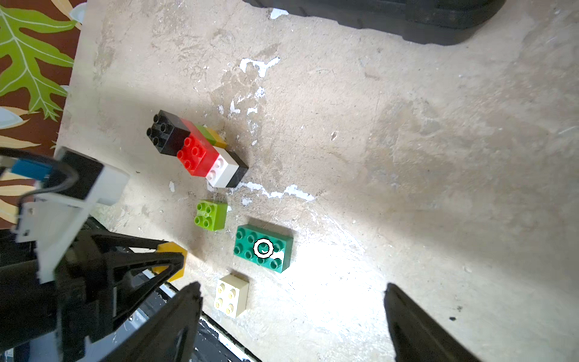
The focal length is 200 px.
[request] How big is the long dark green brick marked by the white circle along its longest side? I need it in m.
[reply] 0.065 m
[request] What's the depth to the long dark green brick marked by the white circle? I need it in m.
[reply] 0.214 m
